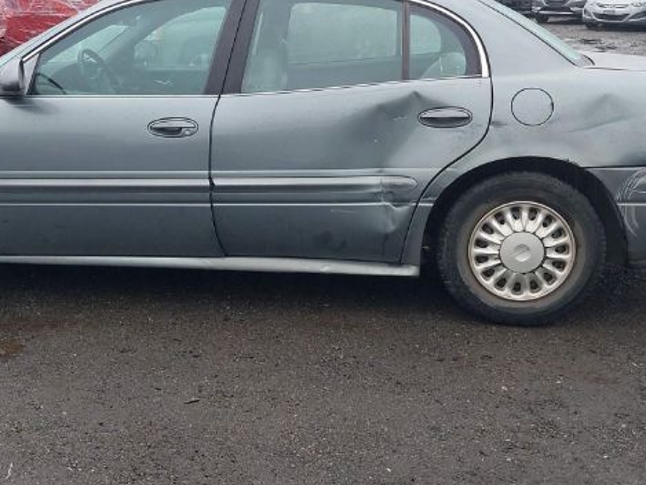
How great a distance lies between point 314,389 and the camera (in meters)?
3.70

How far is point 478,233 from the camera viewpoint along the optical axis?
4264 mm

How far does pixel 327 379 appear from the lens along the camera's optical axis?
3.78 metres

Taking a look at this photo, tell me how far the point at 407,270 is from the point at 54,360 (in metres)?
1.59

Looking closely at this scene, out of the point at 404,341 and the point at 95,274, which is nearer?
the point at 404,341

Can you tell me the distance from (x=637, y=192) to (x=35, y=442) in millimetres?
2677

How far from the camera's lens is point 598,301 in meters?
4.73

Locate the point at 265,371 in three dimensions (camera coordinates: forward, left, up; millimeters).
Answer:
(3849, 237, -523)

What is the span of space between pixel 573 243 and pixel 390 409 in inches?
50.1

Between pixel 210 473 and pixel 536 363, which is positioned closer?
pixel 210 473

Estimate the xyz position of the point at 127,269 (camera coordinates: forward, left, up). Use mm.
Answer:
(5050, 1060, -146)

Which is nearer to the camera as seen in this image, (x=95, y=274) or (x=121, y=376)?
(x=121, y=376)

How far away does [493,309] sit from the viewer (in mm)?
4310

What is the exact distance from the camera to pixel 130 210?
4224mm

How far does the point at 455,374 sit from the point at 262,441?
3.08 feet

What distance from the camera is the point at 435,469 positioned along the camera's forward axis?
316cm

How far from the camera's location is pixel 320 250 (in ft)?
14.0

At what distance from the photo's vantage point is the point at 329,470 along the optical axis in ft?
10.3

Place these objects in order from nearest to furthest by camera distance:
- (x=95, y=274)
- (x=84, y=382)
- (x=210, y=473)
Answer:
(x=210, y=473)
(x=84, y=382)
(x=95, y=274)

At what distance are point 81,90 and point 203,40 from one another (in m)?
0.62

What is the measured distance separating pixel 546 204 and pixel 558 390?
34.7 inches

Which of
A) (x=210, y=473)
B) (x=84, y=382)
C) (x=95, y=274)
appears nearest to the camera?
(x=210, y=473)

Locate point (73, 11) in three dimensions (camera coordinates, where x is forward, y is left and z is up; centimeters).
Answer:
(1289, 351, 325)
